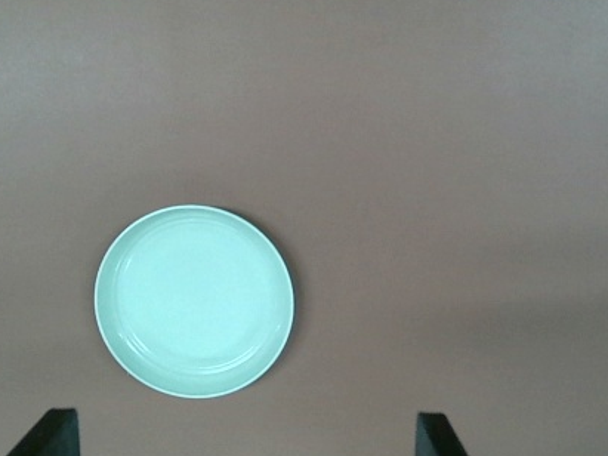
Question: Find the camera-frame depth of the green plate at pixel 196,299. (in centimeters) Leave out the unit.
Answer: 58.5

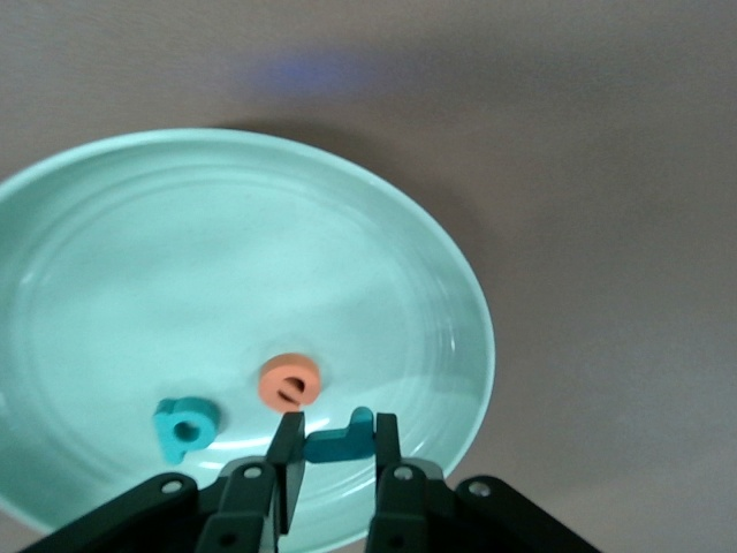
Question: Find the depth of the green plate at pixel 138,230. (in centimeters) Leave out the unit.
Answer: 15.1

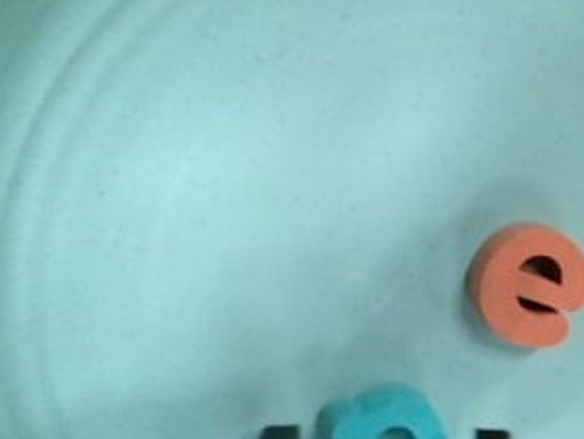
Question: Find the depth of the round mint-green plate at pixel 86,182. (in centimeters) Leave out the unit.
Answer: 15.8

